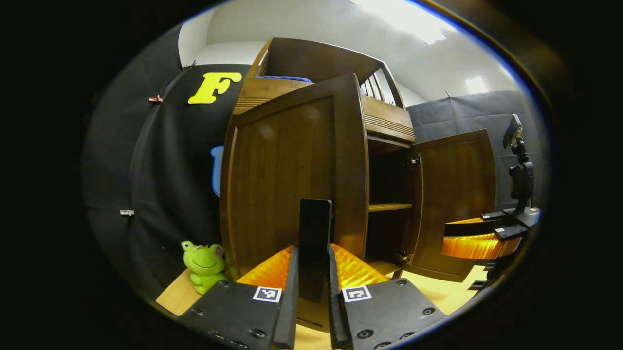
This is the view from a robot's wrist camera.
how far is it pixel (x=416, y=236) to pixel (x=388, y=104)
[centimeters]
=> My estimate is 50.7 centimeters.
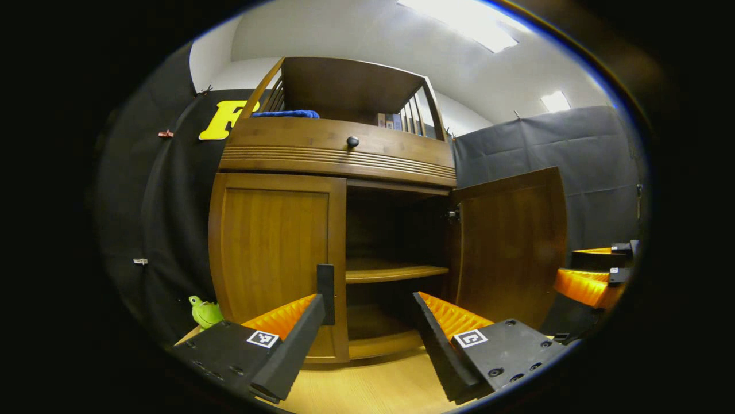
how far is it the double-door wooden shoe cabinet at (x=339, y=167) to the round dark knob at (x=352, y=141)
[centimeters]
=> My estimate is 6.5 centimeters.
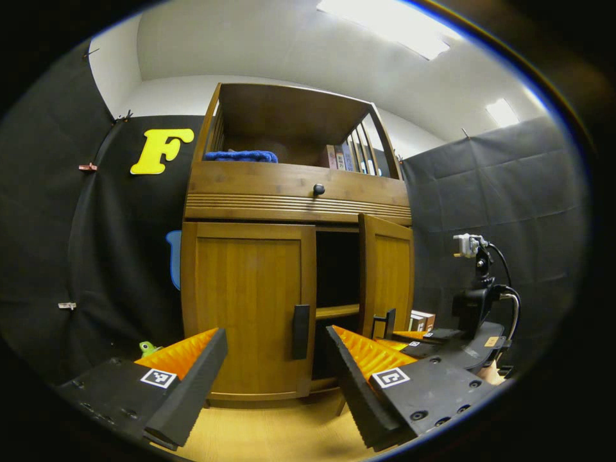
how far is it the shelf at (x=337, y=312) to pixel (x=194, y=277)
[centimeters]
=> My estimate is 32.7 centimeters.
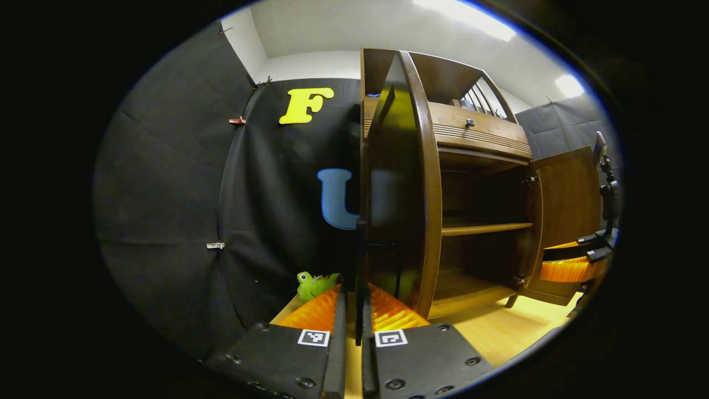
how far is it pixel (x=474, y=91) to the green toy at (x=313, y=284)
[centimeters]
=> My estimate is 117.0 centimeters.
